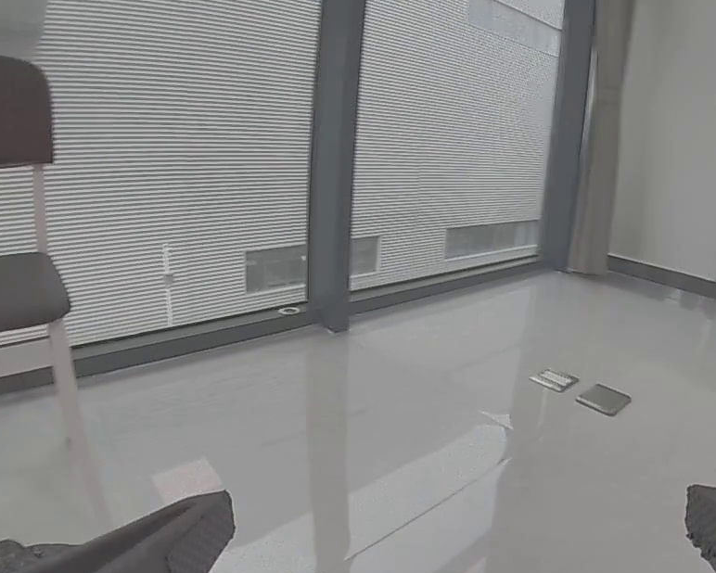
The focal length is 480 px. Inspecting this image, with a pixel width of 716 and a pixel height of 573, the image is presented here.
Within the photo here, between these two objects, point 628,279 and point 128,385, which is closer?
point 128,385

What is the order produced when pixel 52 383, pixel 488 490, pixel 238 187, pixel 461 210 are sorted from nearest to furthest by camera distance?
pixel 488 490
pixel 52 383
pixel 238 187
pixel 461 210

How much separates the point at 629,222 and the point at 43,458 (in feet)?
9.118

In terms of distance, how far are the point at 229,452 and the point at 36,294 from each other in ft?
1.835

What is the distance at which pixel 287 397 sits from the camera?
1.274 metres

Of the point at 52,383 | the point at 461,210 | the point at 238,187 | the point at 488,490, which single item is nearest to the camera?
the point at 488,490

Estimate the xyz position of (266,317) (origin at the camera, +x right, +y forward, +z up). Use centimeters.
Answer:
(-30.7, 162.4, -10.4)

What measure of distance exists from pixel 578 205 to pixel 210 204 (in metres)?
1.892

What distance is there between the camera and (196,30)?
4.238 feet

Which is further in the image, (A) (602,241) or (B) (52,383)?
(A) (602,241)

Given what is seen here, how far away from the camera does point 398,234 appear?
1941 mm

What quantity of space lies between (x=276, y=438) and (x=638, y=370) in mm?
1139

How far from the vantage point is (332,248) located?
159.6 centimetres

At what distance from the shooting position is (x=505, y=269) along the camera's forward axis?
233.4cm

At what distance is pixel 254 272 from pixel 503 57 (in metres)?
1.484

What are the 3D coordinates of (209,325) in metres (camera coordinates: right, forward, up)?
(-0.477, 1.539, -0.126)

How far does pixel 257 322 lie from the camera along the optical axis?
1.593 m

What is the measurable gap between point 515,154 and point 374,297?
1081mm

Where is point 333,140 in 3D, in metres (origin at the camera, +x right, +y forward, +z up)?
(-0.087, 1.505, 0.462)

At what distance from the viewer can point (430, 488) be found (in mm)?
936

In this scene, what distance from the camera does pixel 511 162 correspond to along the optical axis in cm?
226.4

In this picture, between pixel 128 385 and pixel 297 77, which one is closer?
pixel 128 385

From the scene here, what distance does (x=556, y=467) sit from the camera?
97.1cm
